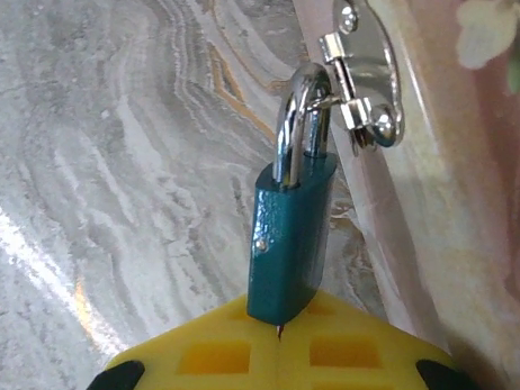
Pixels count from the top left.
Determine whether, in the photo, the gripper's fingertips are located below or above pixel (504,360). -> Above
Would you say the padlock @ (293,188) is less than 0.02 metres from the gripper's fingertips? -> Nope
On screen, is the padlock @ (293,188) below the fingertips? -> Nope
